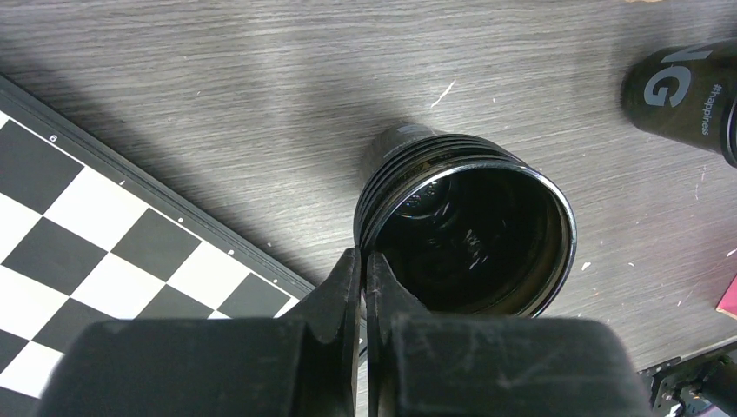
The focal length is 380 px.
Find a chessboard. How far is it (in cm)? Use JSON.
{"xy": [116, 254], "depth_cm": 21.2}
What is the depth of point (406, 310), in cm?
8.5
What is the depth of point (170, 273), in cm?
22.6
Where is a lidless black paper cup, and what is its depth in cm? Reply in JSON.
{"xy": [464, 216], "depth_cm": 20.6}
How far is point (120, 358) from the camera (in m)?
0.031
